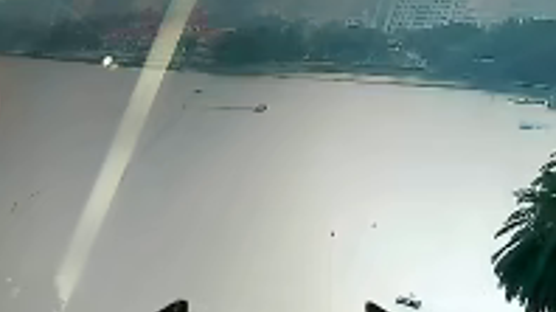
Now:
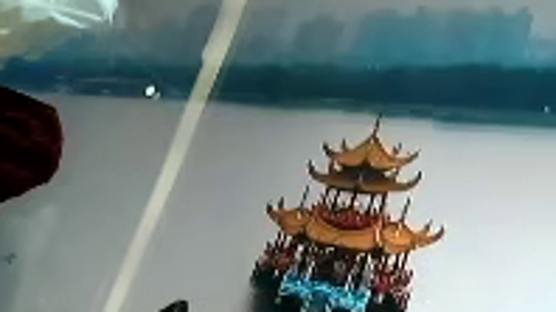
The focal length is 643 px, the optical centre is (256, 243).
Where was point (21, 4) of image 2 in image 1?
out of view
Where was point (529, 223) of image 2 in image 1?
[479, 192]
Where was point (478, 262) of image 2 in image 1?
[427, 233]
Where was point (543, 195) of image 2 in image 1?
[494, 163]
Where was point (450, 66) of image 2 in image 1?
[404, 28]
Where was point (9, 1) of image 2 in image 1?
out of view
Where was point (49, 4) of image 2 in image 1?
out of view
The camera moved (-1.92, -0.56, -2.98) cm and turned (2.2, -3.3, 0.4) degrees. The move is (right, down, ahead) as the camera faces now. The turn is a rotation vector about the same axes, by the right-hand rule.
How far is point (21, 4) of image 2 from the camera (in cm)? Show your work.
In image 1: out of view, so can't triangulate
Estimated depth ≈ 91.3 cm
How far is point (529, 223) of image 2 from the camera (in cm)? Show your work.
In image 1: (479, 192)
Lens distortion: small
Without the rotation = (479, 192) rotated by (-2.2, 3.3, -0.4) degrees = (521, 214)
Shift in y = 214 - 223 = -9 px, too small to triangulate
Estimated depth ≈ 55.2 cm
